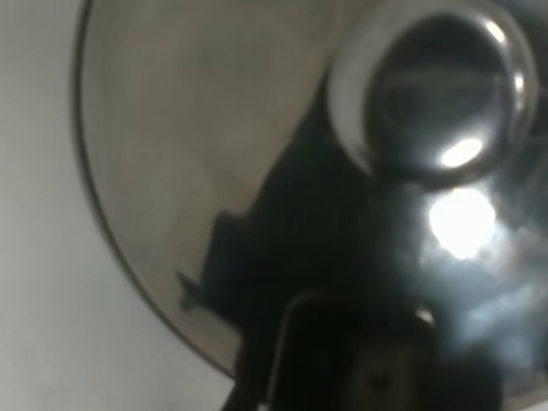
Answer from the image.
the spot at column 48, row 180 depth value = 0.28 m
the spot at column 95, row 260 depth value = 0.28 m
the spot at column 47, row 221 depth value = 0.28 m
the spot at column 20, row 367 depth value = 0.29 m
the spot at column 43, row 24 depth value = 0.27 m
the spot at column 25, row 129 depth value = 0.28 m
